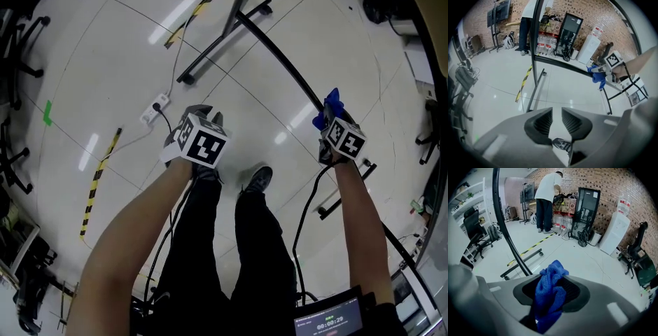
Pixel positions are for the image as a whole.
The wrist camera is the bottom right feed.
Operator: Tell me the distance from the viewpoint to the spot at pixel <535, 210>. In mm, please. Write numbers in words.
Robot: one thousand six hundred seventy-nine millimetres
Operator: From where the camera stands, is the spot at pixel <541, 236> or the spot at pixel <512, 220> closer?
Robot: the spot at pixel <541, 236>
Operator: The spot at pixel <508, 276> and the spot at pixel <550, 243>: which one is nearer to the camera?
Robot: the spot at pixel <508, 276>
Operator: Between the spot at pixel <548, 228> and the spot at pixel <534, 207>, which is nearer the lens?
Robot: the spot at pixel <548, 228>
